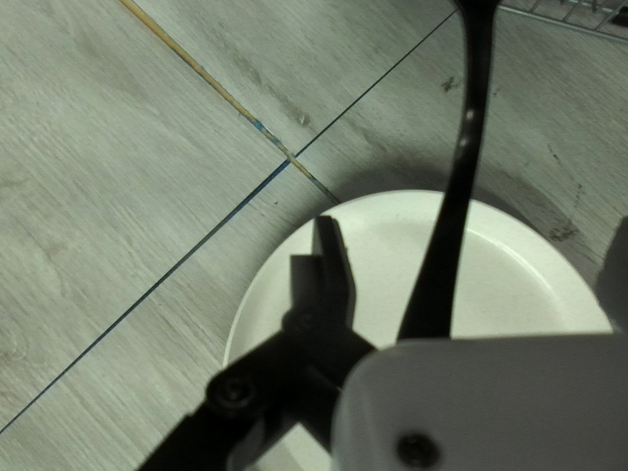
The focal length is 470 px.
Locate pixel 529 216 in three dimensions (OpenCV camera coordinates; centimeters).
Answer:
(15.6, -1.4, 35.3)

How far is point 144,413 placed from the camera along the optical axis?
0.936 ft

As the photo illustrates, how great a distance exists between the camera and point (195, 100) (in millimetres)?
339

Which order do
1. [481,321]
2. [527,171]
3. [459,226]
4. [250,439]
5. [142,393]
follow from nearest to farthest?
[250,439] < [459,226] < [142,393] < [481,321] < [527,171]

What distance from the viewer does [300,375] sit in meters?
0.102

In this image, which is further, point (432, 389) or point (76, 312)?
point (76, 312)

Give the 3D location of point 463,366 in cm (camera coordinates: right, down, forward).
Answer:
(2.5, 2.2, 8.0)

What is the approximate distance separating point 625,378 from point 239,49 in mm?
337

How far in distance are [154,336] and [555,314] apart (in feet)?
0.882

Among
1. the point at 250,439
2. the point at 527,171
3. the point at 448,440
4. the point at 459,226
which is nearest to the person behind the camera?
the point at 448,440

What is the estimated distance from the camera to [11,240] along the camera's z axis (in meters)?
0.298

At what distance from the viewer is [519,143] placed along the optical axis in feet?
1.202

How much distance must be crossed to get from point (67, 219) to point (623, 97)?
16.97 inches

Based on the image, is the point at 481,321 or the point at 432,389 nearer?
the point at 432,389

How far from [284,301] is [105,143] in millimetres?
169

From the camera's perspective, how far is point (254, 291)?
292 millimetres

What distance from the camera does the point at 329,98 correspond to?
1.161 ft

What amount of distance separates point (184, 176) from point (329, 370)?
255 millimetres

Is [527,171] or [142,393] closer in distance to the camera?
[142,393]

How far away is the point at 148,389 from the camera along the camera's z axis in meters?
0.289

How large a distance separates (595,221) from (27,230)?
1.318ft

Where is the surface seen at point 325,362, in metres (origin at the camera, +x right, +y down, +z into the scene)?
(0.002, 0.026, 0.098)

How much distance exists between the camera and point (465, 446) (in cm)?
6.9
